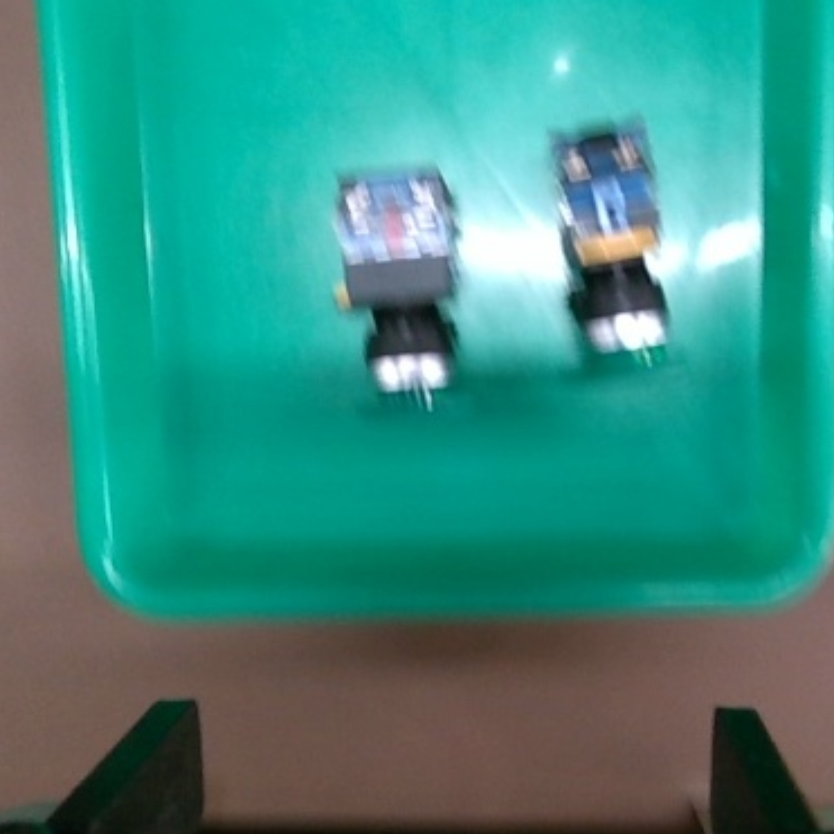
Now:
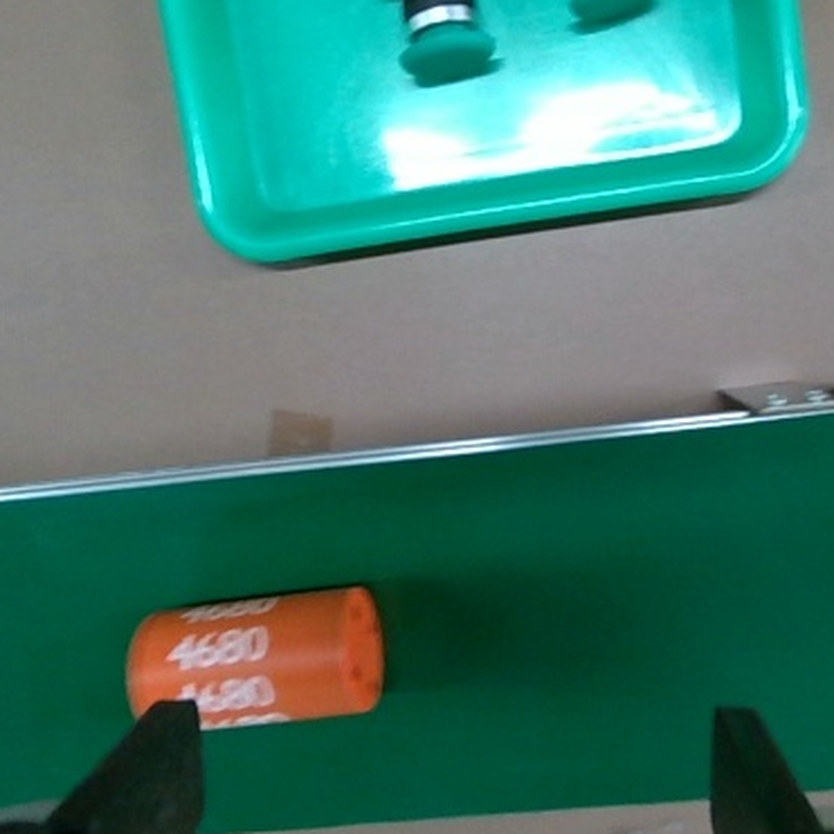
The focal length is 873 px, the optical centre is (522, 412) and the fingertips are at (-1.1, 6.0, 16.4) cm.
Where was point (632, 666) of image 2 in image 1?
out of view
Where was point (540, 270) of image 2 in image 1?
[499, 662]
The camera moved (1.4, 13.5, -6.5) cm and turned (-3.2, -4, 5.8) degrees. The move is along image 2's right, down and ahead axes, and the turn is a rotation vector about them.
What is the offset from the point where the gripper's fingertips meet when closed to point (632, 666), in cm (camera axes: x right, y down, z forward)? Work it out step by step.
Match in image 1: out of view, so can't triangulate
Estimated depth ≈ 33.4 cm
Right of the camera = (x - centre x) * depth / focal length = (632 - 522) * 33.4 / 873 = 4.2 cm
Down from the camera = (y - centre y) * depth / focal length = (666 - 412) * 33.4 / 873 = 9.7 cm
From the fingertips = (right, down, depth) - fingertips = (4.2, 9.7, 33.4) - (-1.1, 6.0, 16.4) = (5.3, 3.7, 17.0) cm
Between the fingers? no
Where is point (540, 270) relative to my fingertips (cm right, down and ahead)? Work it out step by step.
Match in image 1: (499, 662)
Lens distortion: small
With the camera's turn undone = (499, 662) rotated by (3.2, 4, -5.8) degrees = (582, 608)
Disparity in y = 608 - 270 = 338 px
Pixels from centre = 608 - 412 = 196 px
Depth = (focal length * move down - pixels from centre * move ahead) / disparity = (873 * 13.5 - 196 * (-6.5)) / 338 = (11785.5 - (-1274)) / 338 = 13059.5 / 338 = 38.6 cm
Right of the camera = (x - centre x) * depth / focal length = (540 - 522) * 38.6 / 873 = 0.8 cm
Down from the camera = (y - centre y) * depth / focal length = (270 - 412) * 38.6 / 873 = -6.3 cm
From the fingertips = (right, down, depth) - fingertips = (0.8, -6.3, 38.6) - (-1.1, 6.0, 16.4) = (1.9, -12.3, 22.2) cm
Between the fingers? no
